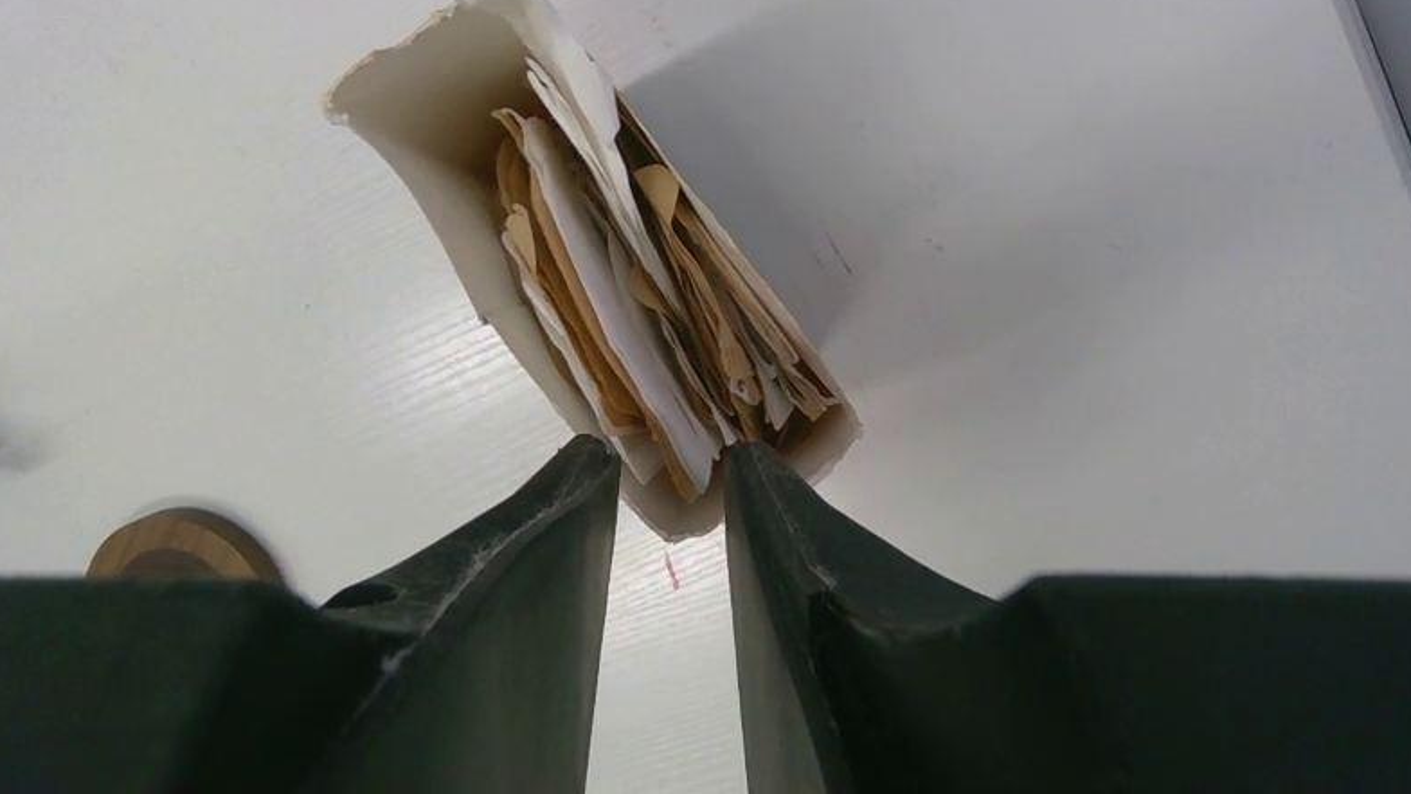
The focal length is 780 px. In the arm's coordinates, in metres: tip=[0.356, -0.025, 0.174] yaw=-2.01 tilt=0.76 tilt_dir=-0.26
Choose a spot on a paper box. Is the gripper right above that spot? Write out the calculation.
Paper box: at (414, 99)
Going straight down, the gripper lands at: (692, 420)
Error right in the image ≈ -0.071 m
Error up in the image ≈ 0.075 m
Image right, in the arm's axes = (cos(yaw), sin(yaw)) = (cos(-2.01), sin(-2.01)) = (-0.425, -0.905)
Image up, in the arm's axes = (-sin(yaw), cos(yaw)) = (0.905, -0.425)
Move = error right * image right + error up * image up = -0.071 * (-0.425, -0.905) + 0.075 * (0.905, -0.425) = (0.098, 0.032) m
Target = tip + move = (0.356, -0.025) + (0.098, 0.032) = (0.454, 0.007) m
Length of the move = sqrt(0.098^2 + 0.032^2) = 0.103 m
Lined up (within 0.02 m)? 0.103 >= 0.02, so no
